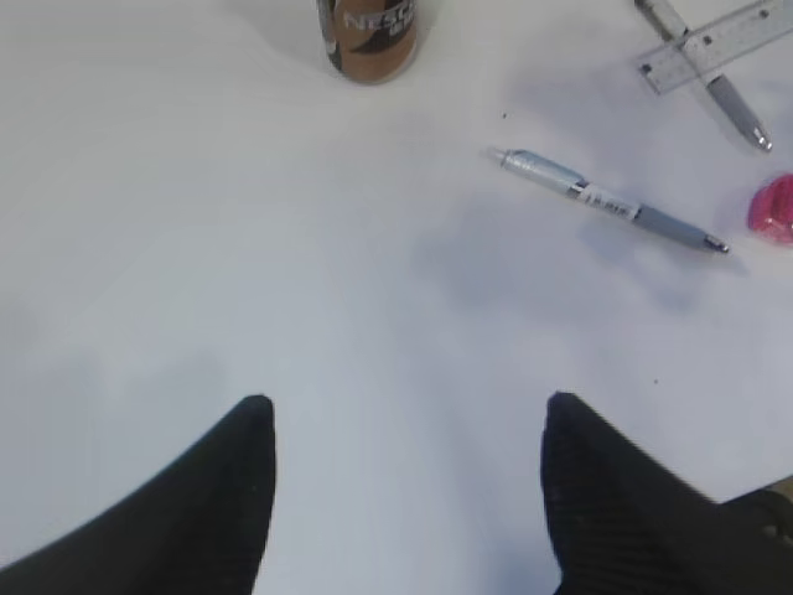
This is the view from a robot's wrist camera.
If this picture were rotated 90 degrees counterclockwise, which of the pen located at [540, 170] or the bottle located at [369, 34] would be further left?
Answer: The bottle
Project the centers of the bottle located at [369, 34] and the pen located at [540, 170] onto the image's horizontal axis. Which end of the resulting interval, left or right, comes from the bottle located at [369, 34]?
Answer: Left
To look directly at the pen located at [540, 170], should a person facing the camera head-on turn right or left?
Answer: Left
